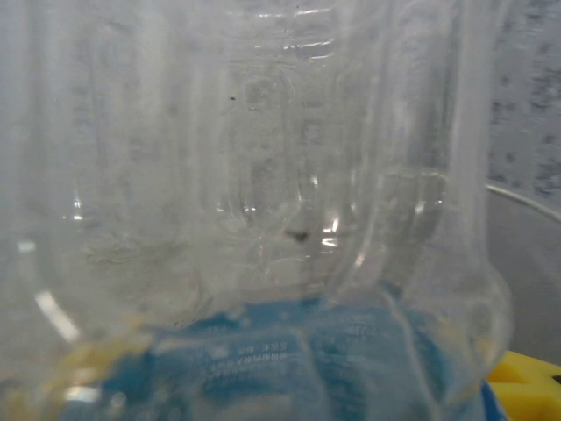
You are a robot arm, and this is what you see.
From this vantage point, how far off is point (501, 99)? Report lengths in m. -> About 0.390 meters from the camera.
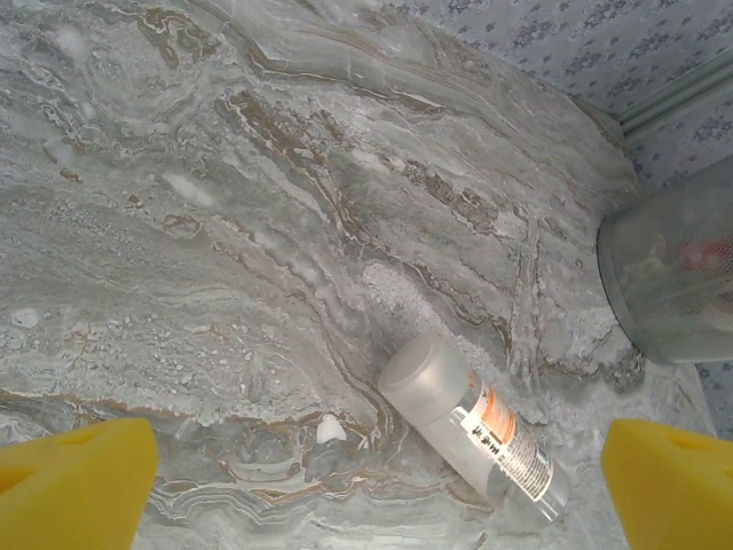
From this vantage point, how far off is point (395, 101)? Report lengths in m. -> About 0.426 meters from the camera.
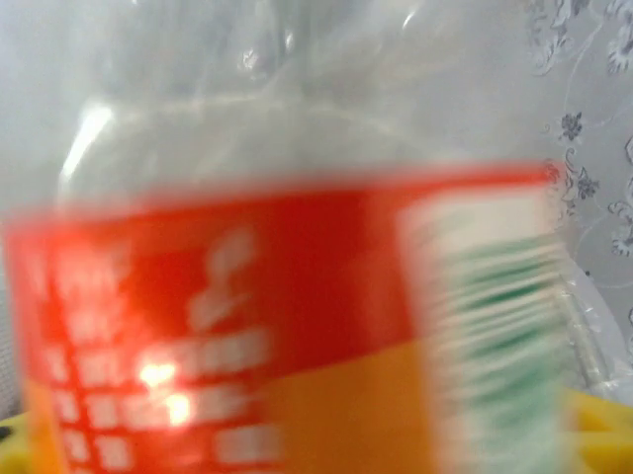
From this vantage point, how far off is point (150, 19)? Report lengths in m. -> About 0.361 meters from the camera.
